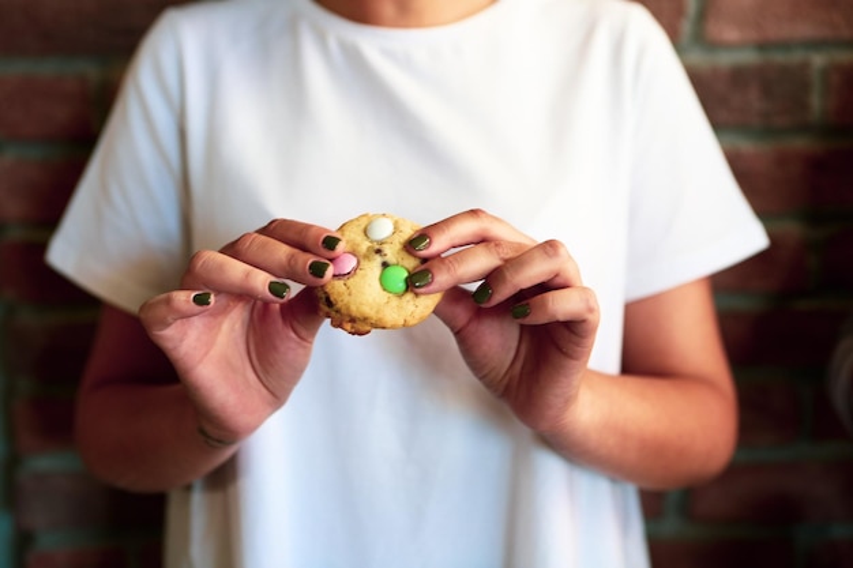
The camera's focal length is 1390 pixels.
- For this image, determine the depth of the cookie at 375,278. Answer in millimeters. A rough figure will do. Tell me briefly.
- 724 mm.
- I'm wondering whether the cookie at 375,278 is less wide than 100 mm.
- Yes.
